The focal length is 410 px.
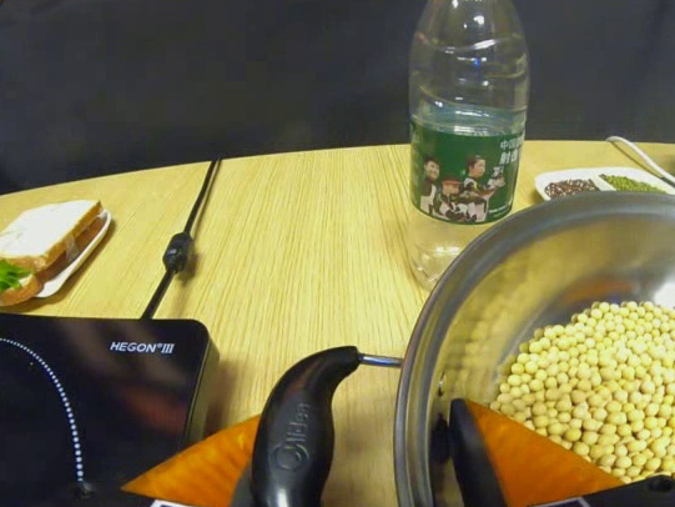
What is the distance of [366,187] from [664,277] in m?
0.268

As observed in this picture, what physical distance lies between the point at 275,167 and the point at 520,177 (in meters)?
0.262

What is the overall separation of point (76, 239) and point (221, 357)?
0.194m

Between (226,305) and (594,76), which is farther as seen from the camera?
(594,76)

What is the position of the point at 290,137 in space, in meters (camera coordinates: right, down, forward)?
(-0.068, -0.181, 0.531)

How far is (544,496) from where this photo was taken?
0.070 metres

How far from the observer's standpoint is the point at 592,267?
18.4 cm

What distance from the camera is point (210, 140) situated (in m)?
0.530

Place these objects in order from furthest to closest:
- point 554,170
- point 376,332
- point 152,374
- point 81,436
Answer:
point 554,170 > point 376,332 > point 152,374 > point 81,436

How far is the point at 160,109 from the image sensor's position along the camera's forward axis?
49.2 cm

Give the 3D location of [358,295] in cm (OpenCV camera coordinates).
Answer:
(1.3, 3.0, 25.3)

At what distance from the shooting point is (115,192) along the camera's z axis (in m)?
0.415

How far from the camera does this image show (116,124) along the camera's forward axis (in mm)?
501

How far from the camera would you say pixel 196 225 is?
337 millimetres

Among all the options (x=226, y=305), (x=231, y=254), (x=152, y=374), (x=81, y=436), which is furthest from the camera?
(x=231, y=254)

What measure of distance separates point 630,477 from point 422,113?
219 millimetres

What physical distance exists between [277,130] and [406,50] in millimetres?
214

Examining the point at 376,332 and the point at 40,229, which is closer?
the point at 376,332

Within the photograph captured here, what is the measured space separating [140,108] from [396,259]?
1.493ft

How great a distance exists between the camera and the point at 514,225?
0.159 m

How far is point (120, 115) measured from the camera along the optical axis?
0.493 meters

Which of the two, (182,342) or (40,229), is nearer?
(182,342)

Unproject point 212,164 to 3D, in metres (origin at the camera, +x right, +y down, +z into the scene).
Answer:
(-0.147, -0.117, 0.440)
